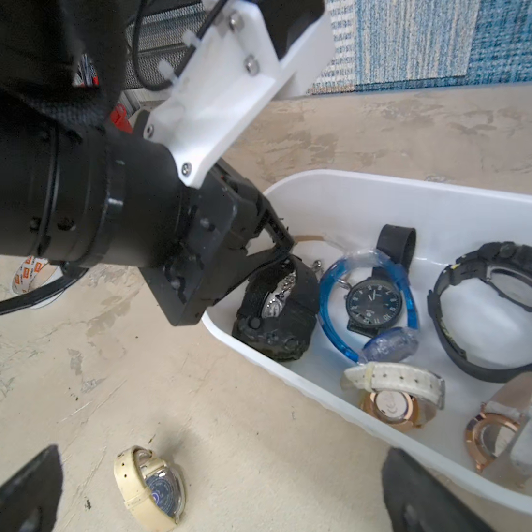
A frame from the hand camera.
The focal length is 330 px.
How much more must the gripper move forward for its fingers to be level with the chunky black watch at pixel (529, 278) in inches? 4.4
How much more must the gripper move forward for its fingers to be level with the cream watch at pixel (420, 387) in inches? 2.7
Give me the in-plane correction for aiming the gripper at the chunky black watch at pixel (529, 278). Report lengths in inches. Positive means right and down. (+7.1, -0.2)
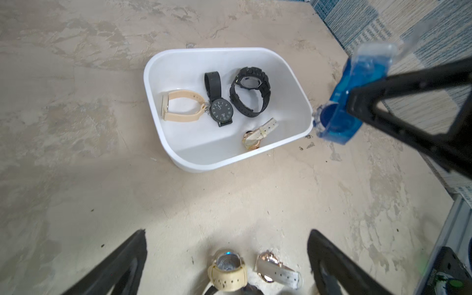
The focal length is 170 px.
How much more must the gripper move forward for its fingers to be level with the white storage box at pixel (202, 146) in inches? 6.4
How much more must the gripper move forward for its fingers to be level with the black rubber watch at pixel (251, 78) in inches? 9.7
Give me the in-plane correction for aiming the gripper at the black rubber watch at pixel (251, 78). Report lengths in inches. Positive means right and down. (+1.7, -2.0)
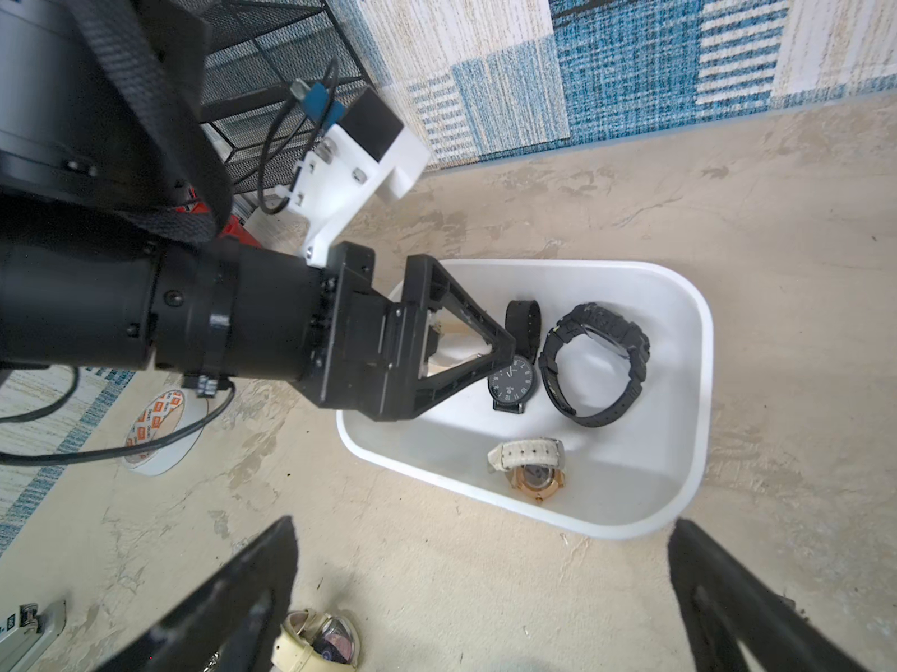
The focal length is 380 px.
How much more must the gripper move forward for its fingers to be level with the white storage box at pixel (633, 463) in inches? 5.1
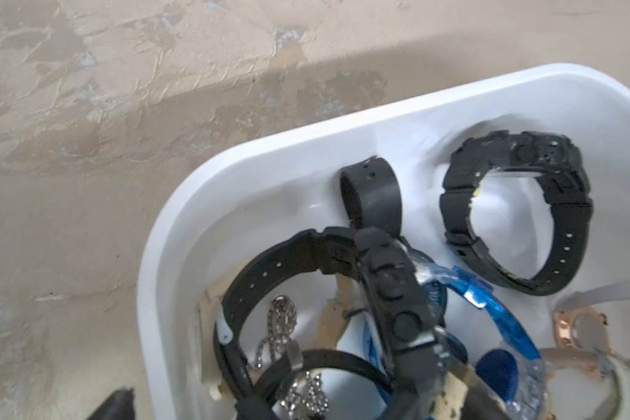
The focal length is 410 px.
How much more must the gripper move forward for its fingers to be level with the watch at pixel (543, 154) in inches? 4.4
